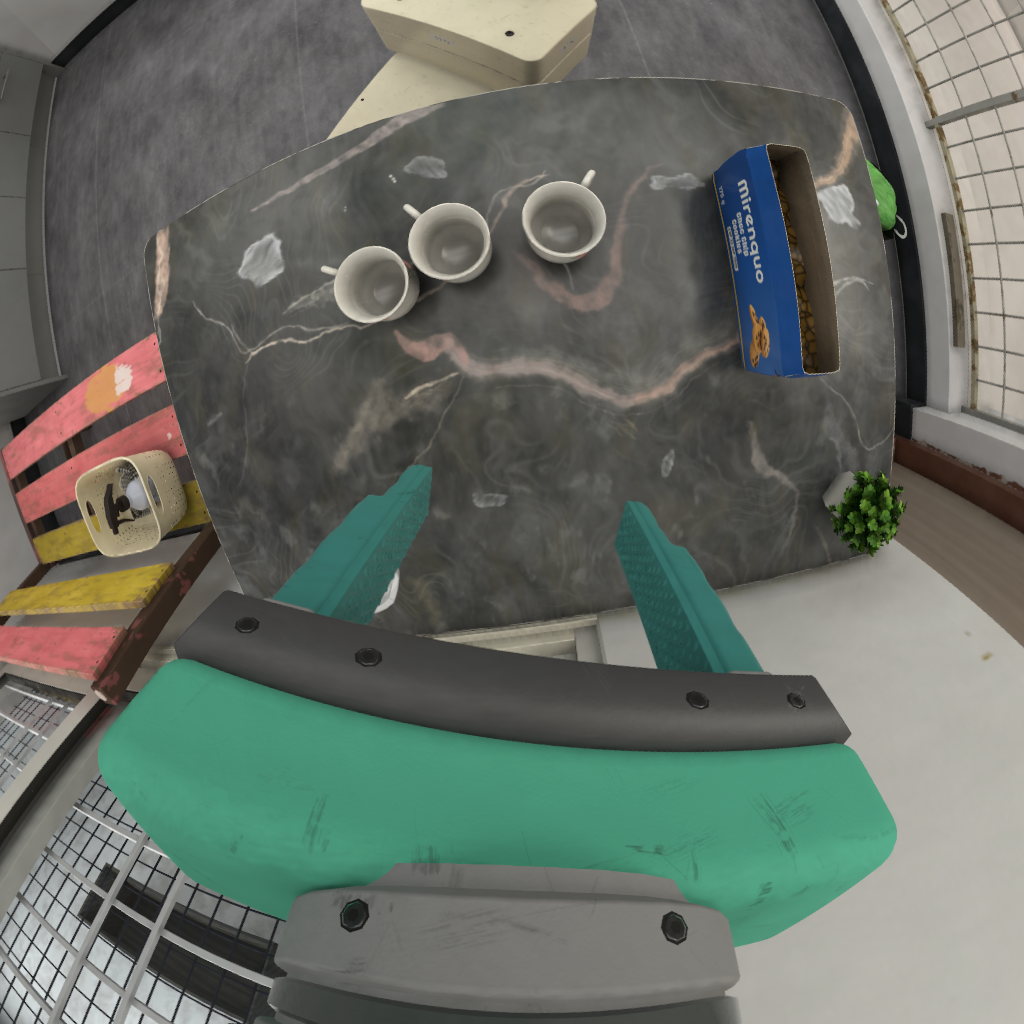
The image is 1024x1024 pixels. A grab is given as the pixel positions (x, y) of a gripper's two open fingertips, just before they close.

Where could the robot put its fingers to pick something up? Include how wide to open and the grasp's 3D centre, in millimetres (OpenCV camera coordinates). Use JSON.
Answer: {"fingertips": [[513, 211], [611, 235]], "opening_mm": 90, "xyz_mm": [45, -256, 336]}

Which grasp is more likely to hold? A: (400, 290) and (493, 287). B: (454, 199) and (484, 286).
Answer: B

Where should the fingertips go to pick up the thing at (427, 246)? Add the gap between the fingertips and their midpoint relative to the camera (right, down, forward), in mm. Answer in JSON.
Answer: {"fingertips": [[404, 225], [498, 225]], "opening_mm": 85, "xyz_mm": [-54, -255, 337]}

